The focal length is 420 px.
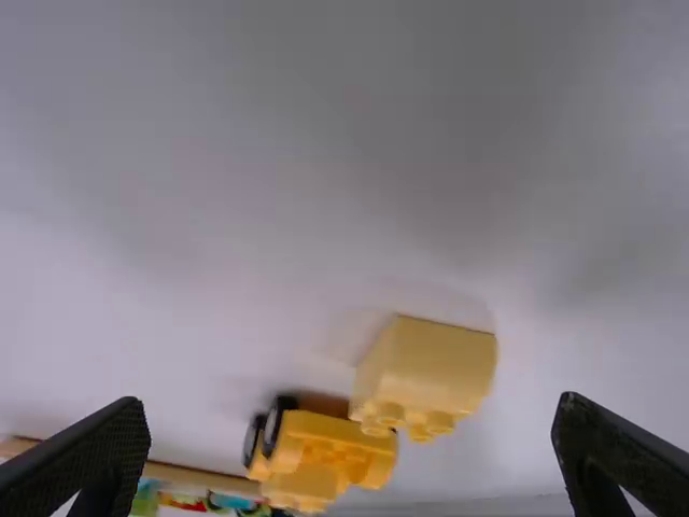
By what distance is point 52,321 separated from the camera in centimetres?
15.6

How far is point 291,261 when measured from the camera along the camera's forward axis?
0.104 metres

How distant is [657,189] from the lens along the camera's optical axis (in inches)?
2.85

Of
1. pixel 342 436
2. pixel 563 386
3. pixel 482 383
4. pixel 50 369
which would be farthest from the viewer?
pixel 50 369

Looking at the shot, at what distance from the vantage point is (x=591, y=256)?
3.53 inches

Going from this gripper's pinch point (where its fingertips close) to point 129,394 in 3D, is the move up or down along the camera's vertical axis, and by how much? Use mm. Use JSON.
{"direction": "down", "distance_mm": 38}

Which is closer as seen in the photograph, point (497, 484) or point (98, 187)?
point (98, 187)

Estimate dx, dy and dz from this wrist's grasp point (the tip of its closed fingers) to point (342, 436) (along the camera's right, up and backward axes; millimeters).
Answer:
(-2, -40, -87)

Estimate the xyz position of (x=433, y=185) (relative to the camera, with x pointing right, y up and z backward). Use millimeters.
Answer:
(16, 14, -78)

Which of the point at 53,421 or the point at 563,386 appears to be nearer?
the point at 563,386

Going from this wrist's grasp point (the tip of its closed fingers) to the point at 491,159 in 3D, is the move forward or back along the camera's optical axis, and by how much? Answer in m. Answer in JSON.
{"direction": "back", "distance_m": 0.024}

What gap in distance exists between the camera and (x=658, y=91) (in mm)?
58

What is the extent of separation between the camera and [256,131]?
0.072 m

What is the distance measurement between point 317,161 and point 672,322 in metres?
0.100

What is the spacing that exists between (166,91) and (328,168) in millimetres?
29

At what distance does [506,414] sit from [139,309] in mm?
157

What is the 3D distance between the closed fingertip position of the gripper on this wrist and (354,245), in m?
0.039

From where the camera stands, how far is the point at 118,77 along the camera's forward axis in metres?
0.066

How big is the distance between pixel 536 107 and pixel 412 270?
48 millimetres

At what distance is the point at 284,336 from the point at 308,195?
0.072 m

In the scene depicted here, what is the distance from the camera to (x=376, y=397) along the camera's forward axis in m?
0.123

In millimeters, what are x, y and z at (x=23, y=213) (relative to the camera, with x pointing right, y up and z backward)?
(-77, 12, -100)

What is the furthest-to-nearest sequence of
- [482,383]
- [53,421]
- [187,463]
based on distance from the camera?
[187,463], [53,421], [482,383]

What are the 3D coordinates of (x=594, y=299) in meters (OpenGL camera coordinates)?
(0.061, -0.009, -0.103)

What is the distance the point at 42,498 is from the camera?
0.212 ft

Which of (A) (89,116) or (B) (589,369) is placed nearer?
(A) (89,116)

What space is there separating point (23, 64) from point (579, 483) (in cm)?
12.5
